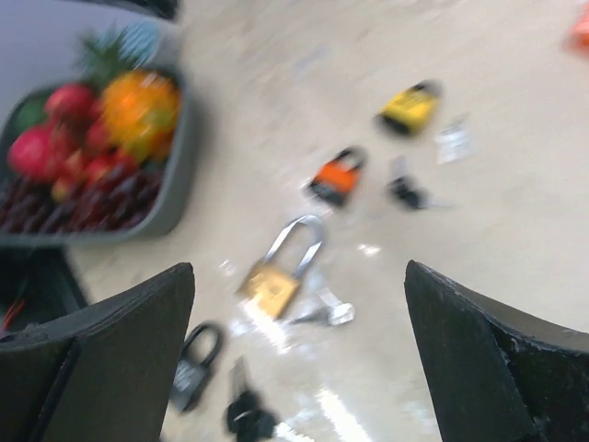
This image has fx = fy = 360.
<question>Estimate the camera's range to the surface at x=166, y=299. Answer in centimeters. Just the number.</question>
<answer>11.8</answer>
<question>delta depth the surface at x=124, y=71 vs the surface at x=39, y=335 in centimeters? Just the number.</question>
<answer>39.7</answer>
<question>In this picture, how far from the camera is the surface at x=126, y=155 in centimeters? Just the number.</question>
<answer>46.7</answer>
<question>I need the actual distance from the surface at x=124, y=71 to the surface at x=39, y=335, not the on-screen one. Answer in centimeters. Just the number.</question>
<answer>49.1</answer>
